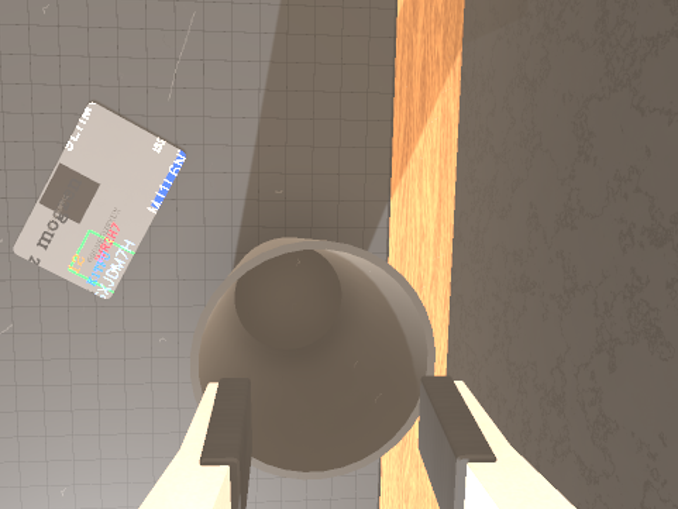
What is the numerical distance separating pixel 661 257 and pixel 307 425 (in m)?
0.56

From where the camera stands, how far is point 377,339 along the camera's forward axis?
0.967 ft

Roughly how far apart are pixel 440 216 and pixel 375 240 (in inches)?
39.18

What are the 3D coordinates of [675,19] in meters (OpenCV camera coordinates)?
(0.337, -0.236, 0.681)

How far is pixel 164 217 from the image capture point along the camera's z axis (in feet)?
1.09

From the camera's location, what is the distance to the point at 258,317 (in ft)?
1.13

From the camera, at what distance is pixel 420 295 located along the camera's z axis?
4.417ft

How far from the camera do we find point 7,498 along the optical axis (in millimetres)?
341

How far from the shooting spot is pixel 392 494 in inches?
55.25

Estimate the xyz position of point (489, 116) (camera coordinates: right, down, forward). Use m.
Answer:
(0.259, -0.238, 1.150)

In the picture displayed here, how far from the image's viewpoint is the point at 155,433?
348mm

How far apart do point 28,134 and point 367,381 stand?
20.2 centimetres

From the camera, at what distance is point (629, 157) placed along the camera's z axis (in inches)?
29.85

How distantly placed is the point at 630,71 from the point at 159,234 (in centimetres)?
62.4
